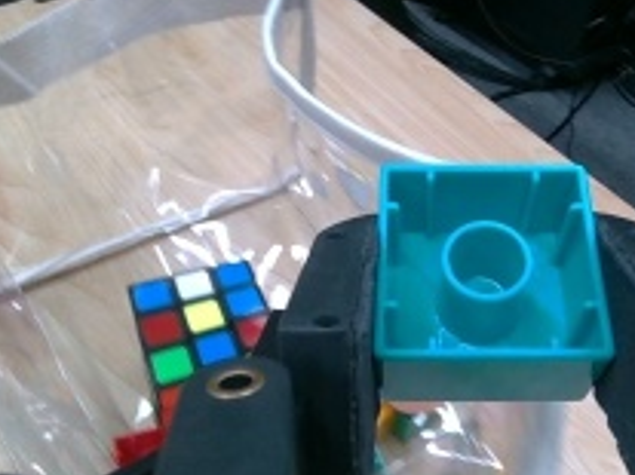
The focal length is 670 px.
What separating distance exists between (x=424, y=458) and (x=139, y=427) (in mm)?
136

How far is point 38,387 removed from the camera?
1.135ft

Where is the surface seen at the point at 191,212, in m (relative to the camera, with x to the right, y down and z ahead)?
(-0.075, -0.015, 0.429)

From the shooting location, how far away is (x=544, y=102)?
169.2cm

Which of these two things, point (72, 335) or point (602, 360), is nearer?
point (602, 360)

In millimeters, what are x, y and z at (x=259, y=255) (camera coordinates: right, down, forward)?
(-33, 11, 411)

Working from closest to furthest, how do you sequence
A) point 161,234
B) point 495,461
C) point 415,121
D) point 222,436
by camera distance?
point 222,436 < point 495,461 < point 161,234 < point 415,121

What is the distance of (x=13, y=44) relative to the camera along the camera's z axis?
0.831 ft

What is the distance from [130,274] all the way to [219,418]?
1.131ft

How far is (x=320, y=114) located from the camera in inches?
7.65

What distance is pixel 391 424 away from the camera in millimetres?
321

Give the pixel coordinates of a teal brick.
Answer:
(486, 277)

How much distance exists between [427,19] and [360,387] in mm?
1846

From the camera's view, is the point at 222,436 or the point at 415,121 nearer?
the point at 222,436

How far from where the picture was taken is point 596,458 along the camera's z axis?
12.89 inches

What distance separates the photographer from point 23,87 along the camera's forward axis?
262 mm

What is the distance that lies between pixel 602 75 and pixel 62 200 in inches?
65.10

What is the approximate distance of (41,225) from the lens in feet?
1.37
